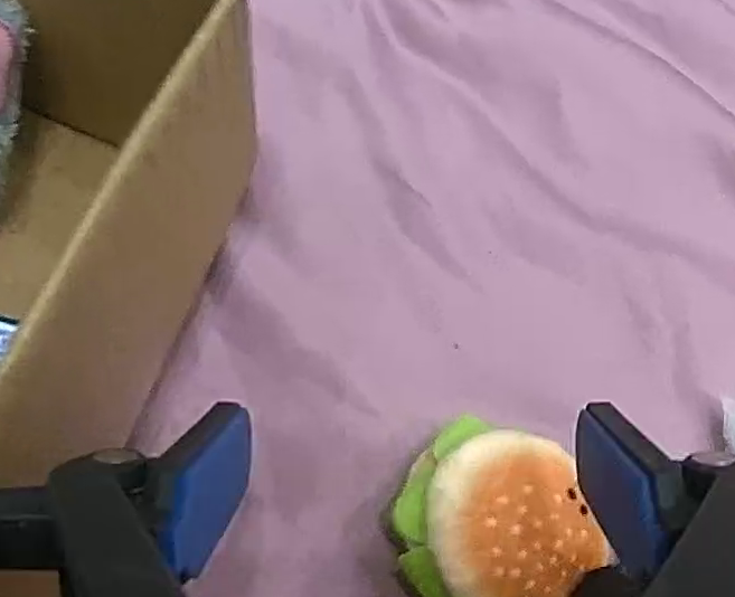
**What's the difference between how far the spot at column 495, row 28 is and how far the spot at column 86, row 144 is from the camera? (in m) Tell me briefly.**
Around 0.039 metres, I think.

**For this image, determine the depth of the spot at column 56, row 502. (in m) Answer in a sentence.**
It's about 0.091 metres away.

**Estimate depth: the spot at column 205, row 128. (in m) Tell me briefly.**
Looks like 0.173 metres.

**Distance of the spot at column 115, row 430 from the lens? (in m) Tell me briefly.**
Roughly 0.180 metres.

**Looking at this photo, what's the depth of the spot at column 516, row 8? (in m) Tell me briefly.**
Depth: 0.276 metres.

